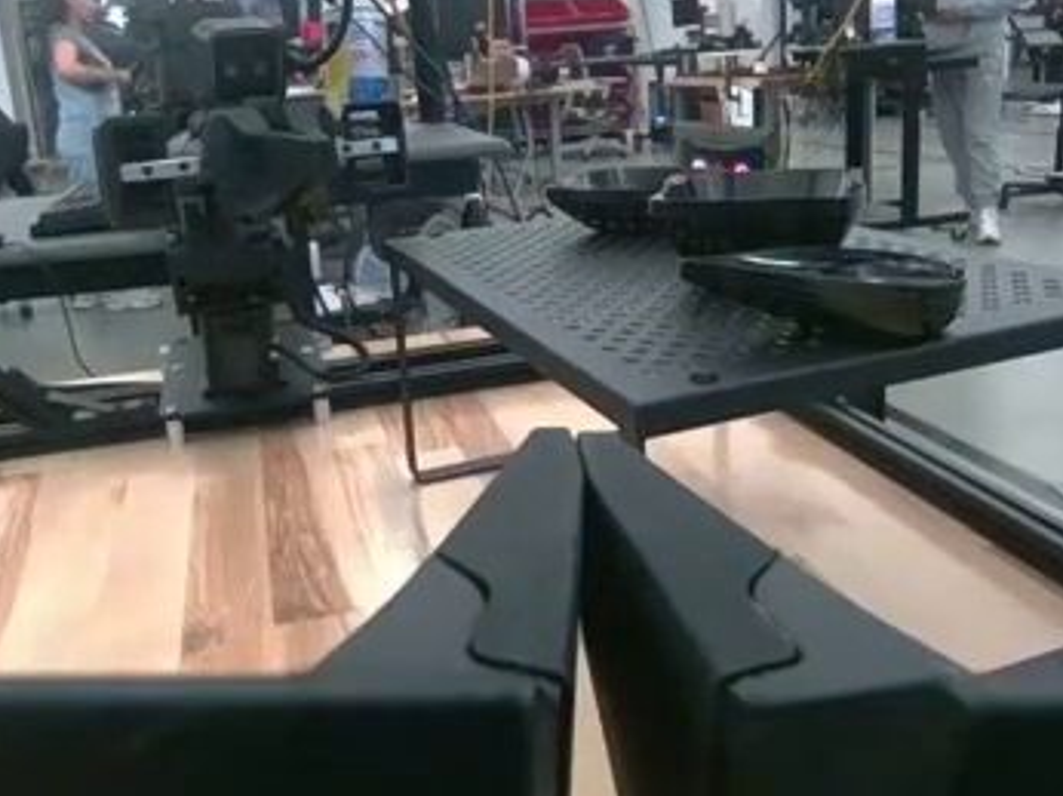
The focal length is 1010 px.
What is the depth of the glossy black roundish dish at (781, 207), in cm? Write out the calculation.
Physical size ≈ 9.0 cm
Opposite edges: (656, 215), (858, 208)
Size in pixels = √((858 − 656)² + (215 − 208)²) = 202 px
Distance from the camera = focal length × physical size ÷ size in pixels = 1010 × 9.0 ÷ 202 = 45.0 cm
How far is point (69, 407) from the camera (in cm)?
74.3
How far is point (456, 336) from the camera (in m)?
0.846
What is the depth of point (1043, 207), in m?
4.690
